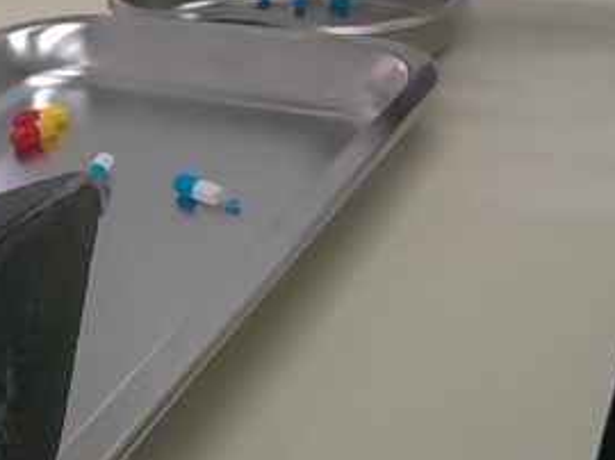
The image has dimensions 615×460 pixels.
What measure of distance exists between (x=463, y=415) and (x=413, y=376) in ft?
0.06

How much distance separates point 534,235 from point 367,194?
0.184 feet

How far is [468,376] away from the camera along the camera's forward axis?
0.22m

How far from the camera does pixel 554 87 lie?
14.05 inches

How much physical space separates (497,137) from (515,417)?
5.55 inches

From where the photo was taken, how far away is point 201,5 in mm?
478

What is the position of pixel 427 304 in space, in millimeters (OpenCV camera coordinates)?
(33, 19, 244)

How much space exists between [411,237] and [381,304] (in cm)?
3.4

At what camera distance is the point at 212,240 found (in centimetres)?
27.6

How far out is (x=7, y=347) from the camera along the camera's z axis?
3.00 inches

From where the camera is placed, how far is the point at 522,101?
13.70 inches

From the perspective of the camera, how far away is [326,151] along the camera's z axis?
318 mm

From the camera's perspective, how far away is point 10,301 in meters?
0.08

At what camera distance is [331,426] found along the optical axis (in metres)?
0.21

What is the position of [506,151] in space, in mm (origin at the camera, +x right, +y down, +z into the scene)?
(71, -28, 314)

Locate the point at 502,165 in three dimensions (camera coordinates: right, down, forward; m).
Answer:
(0.068, -0.023, 0.306)

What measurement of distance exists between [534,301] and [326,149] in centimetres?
10.7

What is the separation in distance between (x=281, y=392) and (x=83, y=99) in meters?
0.20
